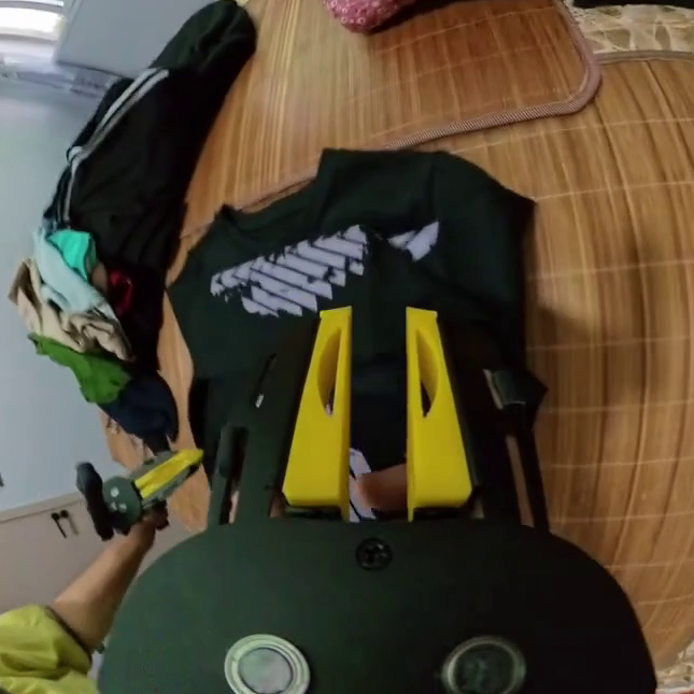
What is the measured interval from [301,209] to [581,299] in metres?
0.294

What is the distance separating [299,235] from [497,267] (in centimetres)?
21.7

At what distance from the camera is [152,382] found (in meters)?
0.618

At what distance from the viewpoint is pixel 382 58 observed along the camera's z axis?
24.4cm

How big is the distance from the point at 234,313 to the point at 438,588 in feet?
1.321

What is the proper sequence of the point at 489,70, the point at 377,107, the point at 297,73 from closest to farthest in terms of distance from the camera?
the point at 489,70 < the point at 377,107 < the point at 297,73

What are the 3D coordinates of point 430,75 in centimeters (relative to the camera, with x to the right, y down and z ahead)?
(7.8, -27.4, 21.8)

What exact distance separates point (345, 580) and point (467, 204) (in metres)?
0.238

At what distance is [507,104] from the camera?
0.606 feet

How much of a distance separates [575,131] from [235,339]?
1.470 feet

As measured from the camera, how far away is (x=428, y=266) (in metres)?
0.233

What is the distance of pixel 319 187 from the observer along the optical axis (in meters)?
0.291

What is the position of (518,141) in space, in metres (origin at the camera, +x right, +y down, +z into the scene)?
(0.142, -0.175, 0.190)

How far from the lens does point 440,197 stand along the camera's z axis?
0.716 feet

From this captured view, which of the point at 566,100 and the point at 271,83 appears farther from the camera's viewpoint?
the point at 271,83

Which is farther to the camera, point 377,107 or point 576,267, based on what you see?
point 377,107

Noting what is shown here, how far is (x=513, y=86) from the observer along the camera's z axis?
0.177 m

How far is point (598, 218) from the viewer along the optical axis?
16.5 cm

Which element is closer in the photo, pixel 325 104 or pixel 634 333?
pixel 634 333

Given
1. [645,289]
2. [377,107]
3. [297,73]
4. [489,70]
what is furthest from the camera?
[297,73]

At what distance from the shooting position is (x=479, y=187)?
0.643 feet

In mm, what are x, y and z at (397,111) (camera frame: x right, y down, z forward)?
(46, -239, 245)

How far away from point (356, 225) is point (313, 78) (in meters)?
0.246
